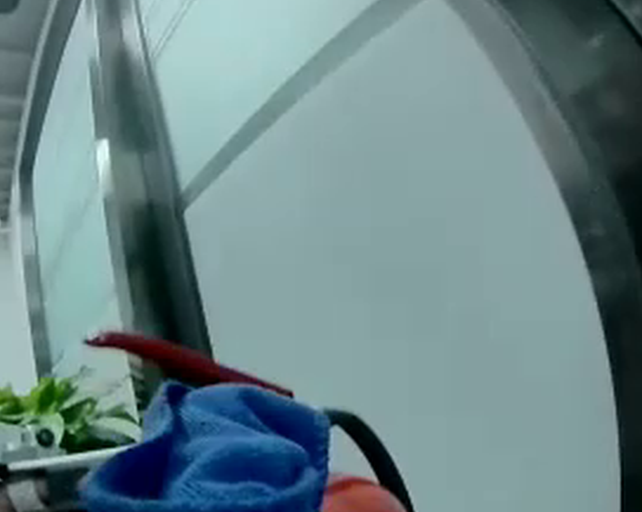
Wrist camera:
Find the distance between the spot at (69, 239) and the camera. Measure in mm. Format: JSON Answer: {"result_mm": 1240}
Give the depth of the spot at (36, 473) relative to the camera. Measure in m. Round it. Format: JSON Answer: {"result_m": 0.14}
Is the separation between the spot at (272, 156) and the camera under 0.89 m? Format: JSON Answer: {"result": true}
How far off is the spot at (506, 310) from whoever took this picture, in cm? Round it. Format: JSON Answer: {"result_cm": 31}
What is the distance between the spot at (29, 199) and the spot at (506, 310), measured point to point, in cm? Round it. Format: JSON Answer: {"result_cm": 280}
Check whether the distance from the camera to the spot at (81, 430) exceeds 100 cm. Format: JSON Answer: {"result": false}
